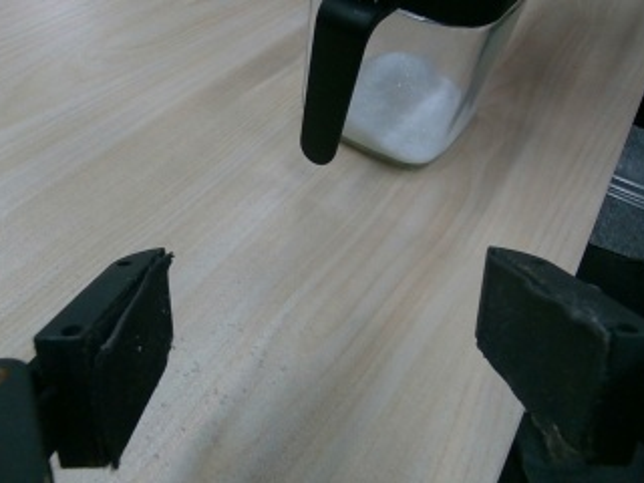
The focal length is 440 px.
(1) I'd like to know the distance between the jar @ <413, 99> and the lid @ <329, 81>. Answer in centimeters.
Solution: Roughly 4.3 centimeters.
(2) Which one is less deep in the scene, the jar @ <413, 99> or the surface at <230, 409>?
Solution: The surface at <230, 409>.
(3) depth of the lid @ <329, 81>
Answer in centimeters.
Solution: Roughly 14.6 centimeters.
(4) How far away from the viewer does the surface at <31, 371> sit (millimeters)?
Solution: Roughly 61 millimeters.
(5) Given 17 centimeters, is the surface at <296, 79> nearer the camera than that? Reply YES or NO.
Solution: NO.
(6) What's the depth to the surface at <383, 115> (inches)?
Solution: Roughly 7.1 inches.
